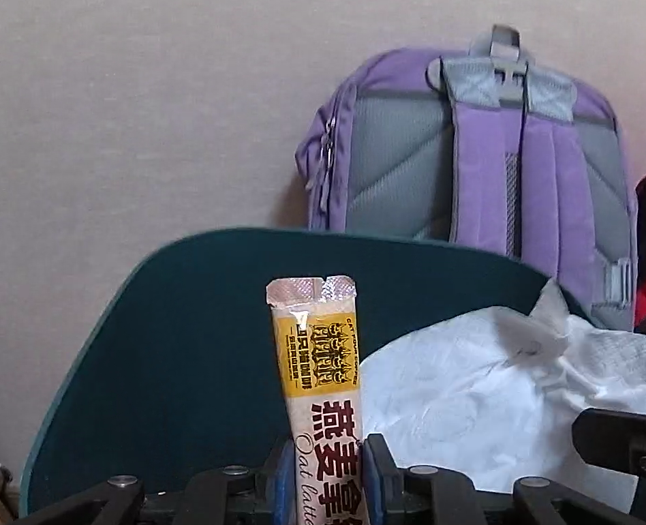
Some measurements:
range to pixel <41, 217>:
488 millimetres
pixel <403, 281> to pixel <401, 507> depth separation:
187 millimetres
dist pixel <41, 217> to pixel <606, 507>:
551 millimetres
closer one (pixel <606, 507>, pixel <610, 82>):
pixel <606, 507>
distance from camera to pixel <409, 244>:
274 millimetres
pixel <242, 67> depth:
457 millimetres
